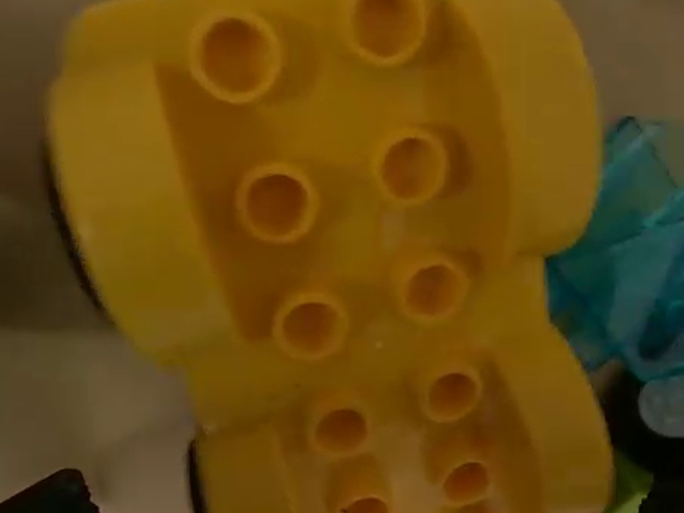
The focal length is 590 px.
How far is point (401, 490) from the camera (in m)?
0.089
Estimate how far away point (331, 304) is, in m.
0.073
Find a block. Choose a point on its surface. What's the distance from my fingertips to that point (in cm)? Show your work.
Where the fingertips would meet: at (366, 506), depth ≈ 9.5 cm
Block: at (325, 160), depth ≈ 7.0 cm
Ahead = object depth − fingertip depth = 7.0 − 9.5 = -2.5 cm
Right of the fingertips ≈ -0.5 cm
Down from the fingertips ≈ -5.0 cm
Total distance = √(ahead² + right² + down²) = √((-2.5)² + (-0.5)² + (-5.0)²) = 5.6 cm
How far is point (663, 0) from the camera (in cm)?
9.6
